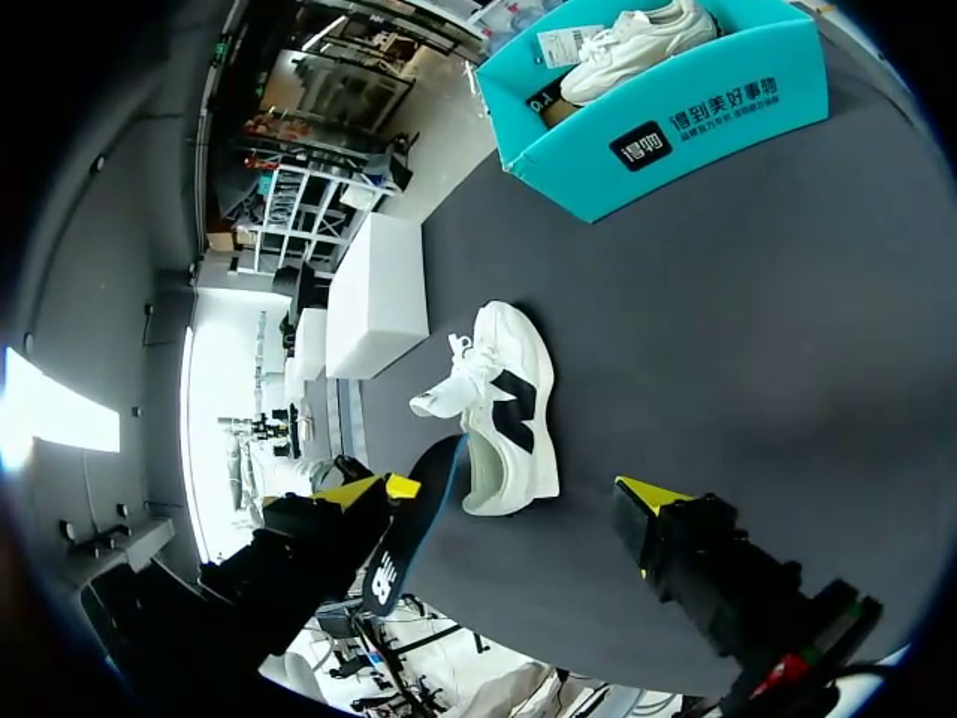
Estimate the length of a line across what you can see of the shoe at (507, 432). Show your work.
Real size ≈ 24.1 cm
Edges: (457, 336), (541, 497)
Size in pixels = √((541 - 457)² + (497 - 336)²) = 182 px
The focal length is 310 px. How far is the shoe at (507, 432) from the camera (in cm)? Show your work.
Depth = focal length × real size / size in pixels = 310 × 24.1 / 182 = 41.0 cm
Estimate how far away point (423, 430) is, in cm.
65.6
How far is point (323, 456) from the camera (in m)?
1.509
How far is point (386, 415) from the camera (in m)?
0.810
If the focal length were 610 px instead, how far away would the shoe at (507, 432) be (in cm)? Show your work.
Depth = focal length × real size / size in pixels = 610 × 24.1 / 182 = 80.8 cm
